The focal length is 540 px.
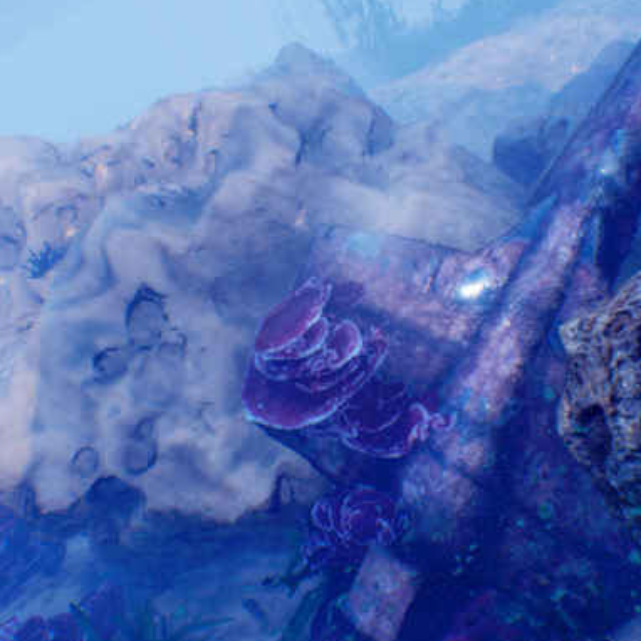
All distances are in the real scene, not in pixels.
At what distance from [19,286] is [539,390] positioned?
889 centimetres

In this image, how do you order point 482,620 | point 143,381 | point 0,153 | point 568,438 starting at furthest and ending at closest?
point 0,153 → point 143,381 → point 482,620 → point 568,438

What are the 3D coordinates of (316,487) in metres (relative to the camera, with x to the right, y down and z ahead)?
(-0.03, 1.89, 6.29)

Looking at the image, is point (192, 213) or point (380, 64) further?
point (380, 64)

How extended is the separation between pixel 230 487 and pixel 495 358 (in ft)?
11.4

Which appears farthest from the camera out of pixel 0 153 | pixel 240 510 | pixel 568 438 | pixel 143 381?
pixel 0 153

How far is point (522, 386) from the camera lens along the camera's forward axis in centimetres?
499

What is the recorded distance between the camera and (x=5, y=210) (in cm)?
995

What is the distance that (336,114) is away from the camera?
8.04 m

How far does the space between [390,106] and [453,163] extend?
8.67 m

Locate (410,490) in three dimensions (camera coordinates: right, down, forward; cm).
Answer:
(89, 165, 531)

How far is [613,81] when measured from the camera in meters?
5.07

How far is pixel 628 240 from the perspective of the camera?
5.20 meters

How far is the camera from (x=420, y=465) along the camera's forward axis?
5.29 metres

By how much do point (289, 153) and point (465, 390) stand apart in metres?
4.20

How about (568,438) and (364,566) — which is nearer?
(568,438)

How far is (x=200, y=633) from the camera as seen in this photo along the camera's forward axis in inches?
276

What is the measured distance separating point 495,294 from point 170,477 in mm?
4332

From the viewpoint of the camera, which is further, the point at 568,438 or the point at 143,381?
the point at 143,381

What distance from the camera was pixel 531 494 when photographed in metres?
5.04

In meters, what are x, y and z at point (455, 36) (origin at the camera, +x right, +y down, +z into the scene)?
(5.57, -11.69, 21.07)

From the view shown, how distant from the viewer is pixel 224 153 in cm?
746

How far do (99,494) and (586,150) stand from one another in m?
6.92
